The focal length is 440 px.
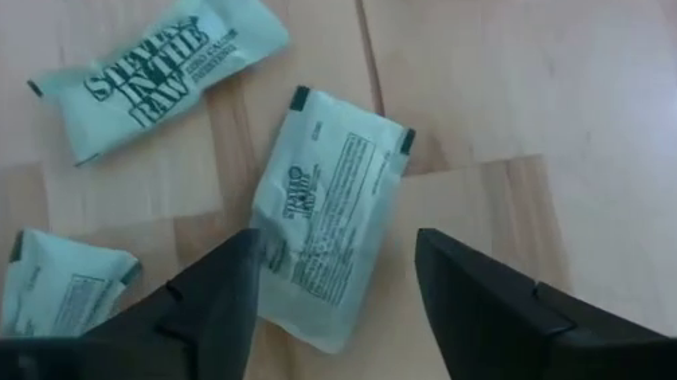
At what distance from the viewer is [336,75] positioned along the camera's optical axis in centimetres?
11.6

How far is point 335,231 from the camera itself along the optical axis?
109mm

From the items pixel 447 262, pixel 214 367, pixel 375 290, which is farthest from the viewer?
pixel 375 290

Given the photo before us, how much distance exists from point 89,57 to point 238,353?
3.29 inches

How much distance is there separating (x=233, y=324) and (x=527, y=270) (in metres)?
0.080

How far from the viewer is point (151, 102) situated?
10.4cm

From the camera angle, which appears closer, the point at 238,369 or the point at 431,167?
the point at 238,369

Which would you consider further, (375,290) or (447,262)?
(375,290)

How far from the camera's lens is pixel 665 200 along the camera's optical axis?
0.125m

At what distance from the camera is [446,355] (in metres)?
0.094

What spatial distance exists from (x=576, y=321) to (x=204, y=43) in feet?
0.314

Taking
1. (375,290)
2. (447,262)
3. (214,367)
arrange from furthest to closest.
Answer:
(375,290)
(447,262)
(214,367)

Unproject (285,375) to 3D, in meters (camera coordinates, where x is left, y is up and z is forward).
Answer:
(0.013, -0.046, 0.110)

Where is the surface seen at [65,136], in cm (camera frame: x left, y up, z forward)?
(7.0, 1.4, 10.6)

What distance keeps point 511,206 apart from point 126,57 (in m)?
0.105

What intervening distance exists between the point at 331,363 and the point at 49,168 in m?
0.087

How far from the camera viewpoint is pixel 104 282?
100 millimetres

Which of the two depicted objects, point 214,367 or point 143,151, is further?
point 143,151

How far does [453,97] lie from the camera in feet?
0.393

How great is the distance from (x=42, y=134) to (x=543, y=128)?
13.2 centimetres

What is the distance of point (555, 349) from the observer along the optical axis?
0.061m

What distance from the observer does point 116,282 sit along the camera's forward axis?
102mm

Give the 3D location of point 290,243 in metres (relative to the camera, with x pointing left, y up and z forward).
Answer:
(0.012, -0.013, 0.107)
